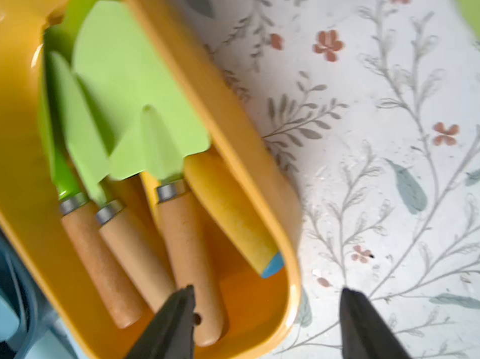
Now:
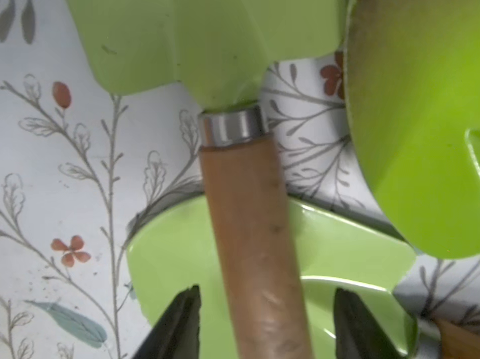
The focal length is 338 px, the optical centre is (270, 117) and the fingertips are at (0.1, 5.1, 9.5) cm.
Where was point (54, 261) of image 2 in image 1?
[427, 137]
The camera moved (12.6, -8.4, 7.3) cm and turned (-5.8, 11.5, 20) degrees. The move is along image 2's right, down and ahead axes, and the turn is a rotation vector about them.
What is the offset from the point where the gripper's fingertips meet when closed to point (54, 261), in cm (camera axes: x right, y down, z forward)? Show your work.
Match in image 1: (427, 137)
Lens distortion: small
Corrected for the turn = (427, 137) rotated by (5.8, -11.5, -20) degrees = (344, 63)
Shift in x = 344 − 54 = 290 px
Pixels from centre = 344 − 270 = 74 px
Depth = (focal length × move right − pixels from centre × move ahead) ÷ shift = (338 × 12.6 − 74 × 7.3) ÷ 290 = (4258.8 − 540.2) ÷ 290 = 3718.6 ÷ 290 = 12.8 cm
Right of the camera ≈ -8.2 cm
Down from the camera ≈ 5.1 cm
From the fingertips = (right, down, depth) − fingertips = (-8.2, 5.1, 12.8) − (0.1, 5.1, 9.5) = (-8.3, 0.0, 3.3) cm
Would closing now pinch that exact spot? no
